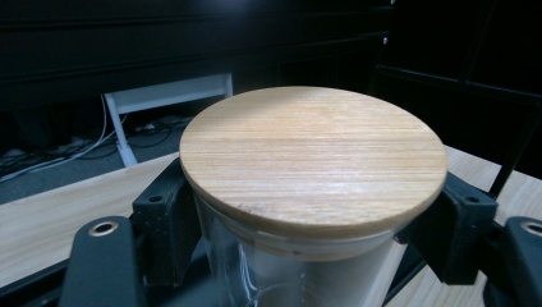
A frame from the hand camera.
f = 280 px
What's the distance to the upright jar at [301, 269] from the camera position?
6.4 cm.
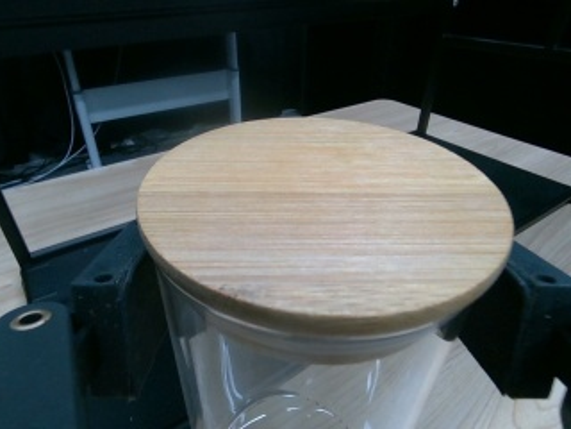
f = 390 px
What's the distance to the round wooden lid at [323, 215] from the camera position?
7.4 cm.
